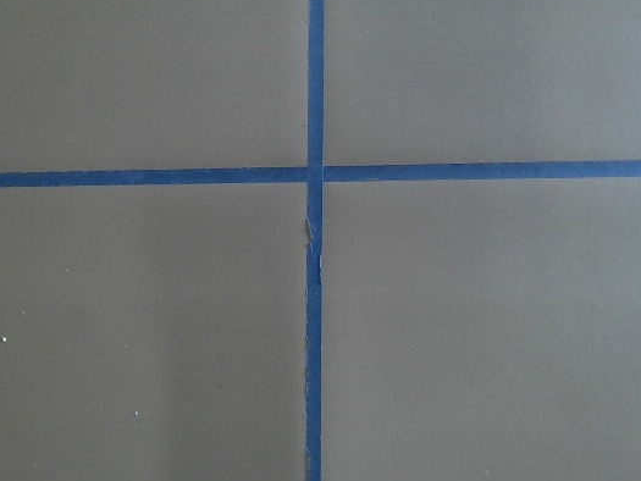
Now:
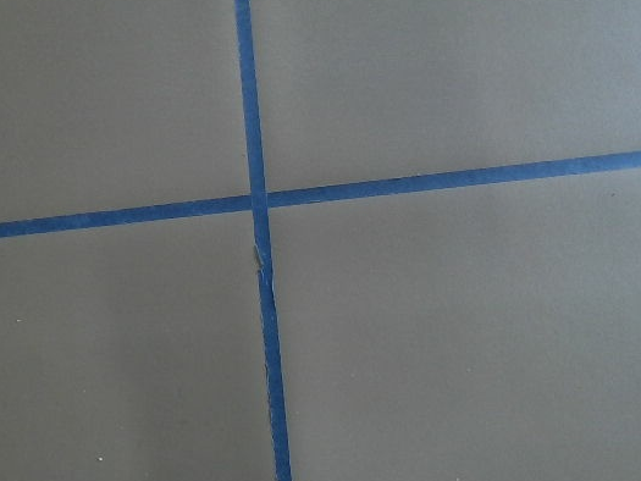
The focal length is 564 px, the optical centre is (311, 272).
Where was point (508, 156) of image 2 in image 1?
[578, 151]
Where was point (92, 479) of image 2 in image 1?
[126, 431]
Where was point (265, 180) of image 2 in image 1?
[323, 152]
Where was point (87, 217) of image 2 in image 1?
[141, 174]
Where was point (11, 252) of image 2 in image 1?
[64, 201]
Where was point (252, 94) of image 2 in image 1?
[318, 62]
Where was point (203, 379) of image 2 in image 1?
[242, 346]
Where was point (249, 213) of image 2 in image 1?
[304, 185]
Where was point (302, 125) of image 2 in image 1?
[366, 99]
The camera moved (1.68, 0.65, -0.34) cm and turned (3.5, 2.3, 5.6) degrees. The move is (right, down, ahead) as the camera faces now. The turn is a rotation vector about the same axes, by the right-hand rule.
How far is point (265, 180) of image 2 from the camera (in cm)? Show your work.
Same point in image 1: (323, 152)
Lens distortion: small
With the camera's turn undone = (323, 152) rotated by (-3.5, -2.3, -5.6) degrees = (290, 188)
Shift in x = 290 − 265 = 25 px
Pixels from centre = 290 − 311 = -21 px
Depth = (focal length × move right − pixels from centre × move ahead) ÷ shift = (564 × 1.68 − (-21) × (-0.34)) ÷ 25 = (947.52 − 7.14) ÷ 25 = 940.38 ÷ 25 = 37.6 cm
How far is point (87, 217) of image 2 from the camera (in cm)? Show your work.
Same point in image 1: (141, 174)
Lens distortion: small
With the camera's turn undone = (141, 174) rotated by (-3.5, -2.3, -5.6) degrees = (110, 226)
Shift in x = 110 − 87 = 23 px
Pixels from centre = 110 − 311 = -201 px
Depth = (focal length × move right − pixels from centre × move ahead) ÷ shift = (564 × 1.68 − (-201) × (-0.34)) ÷ 23 = (947.52 − 68.34) ÷ 23 = 879.18 ÷ 23 = 38.2 cm
